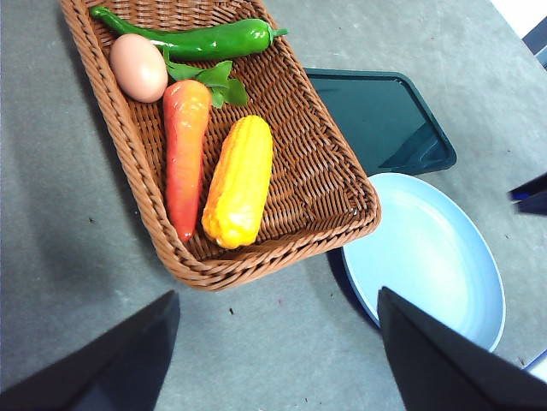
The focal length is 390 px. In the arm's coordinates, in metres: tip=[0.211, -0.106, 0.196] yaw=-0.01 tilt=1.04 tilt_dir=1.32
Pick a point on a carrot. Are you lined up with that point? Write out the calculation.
Carrot: pixel (185, 150)
Where the gripper would land if it went straight down: (176, 403)
Error right in the picture ≈ -0.031 m (as if seen from straight overhead; perspective puts the point's pixel right of the landing spot)
Error up in the picture ≈ 0.169 m
Picture right, in the arm's axes = (cos(yaw), sin(yaw)) = (cos(-0.01), sin(-0.01)) = (1.000, -0.010)
Picture up, in the arm's axes = (-sin(yaw), cos(yaw)) = (0.010, 1.000)
Move = error right × picture right + error up × picture up = -0.031 × (1.000, -0.010) + 0.169 × (0.010, 1.000) = (-0.029, 0.169) m
Goal = tip + move = (0.211, -0.106) + (-0.029, 0.169) = (0.182, 0.063) m
Length of the move = √((-0.029)² + 0.169²) = 0.171 m
Lined up (within 0.02 m)? 0.171 ≥ 0.02, so no
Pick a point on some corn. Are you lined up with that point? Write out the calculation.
Corn: pixel (239, 181)
Where the gripper would land if it went straight down: (176, 403)
Error right in the picture ≈ 0.013 m
Error up in the picture ≈ 0.141 m
Picture right, in the arm's axes = (cos(yaw), sin(yaw)) = (cos(-0.01), sin(-0.01)) = (1.000, -0.010)
Picture up, in the arm's axes = (-sin(yaw), cos(yaw)) = (0.010, 1.000)
Move = error right × picture right + error up × picture up = 0.013 × (1.000, -0.010) + 0.141 × (0.010, 1.000) = (0.014, 0.141) m
Goal = tip + move = (0.211, -0.106) + (0.014, 0.141) = (0.225, 0.035) m
Length of the move = √(0.014² + 0.141²) = 0.142 m
Lined up (within 0.02 m)? 0.142 ≥ 0.02, so no
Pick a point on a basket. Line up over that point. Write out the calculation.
Basket: pixel (328, 185)
Where the gripper would land if it went straight down: (176, 403)
Error right in the picture ≈ 0.103 m
Error up in the picture ≈ 0.182 m
Picture right, in the arm's axes = (cos(yaw), sin(yaw)) = (cos(-0.01), sin(-0.01)) = (1.000, -0.010)
Picture up, in the arm's axes = (-sin(yaw), cos(yaw)) = (0.010, 1.000)
Move = error right × picture right + error up × picture up = 0.103 × (1.000, -0.010) + 0.182 × (0.010, 1.000) = (0.105, 0.181) m
Goal = tip + move = (0.211, -0.106) + (0.105, 0.181) = (0.316, 0.075) m
Length of the move = √(0.105² + 0.181²) = 0.209 m
Lined up already (within 0.02 m)? 0.209 ≥ 0.02, so no
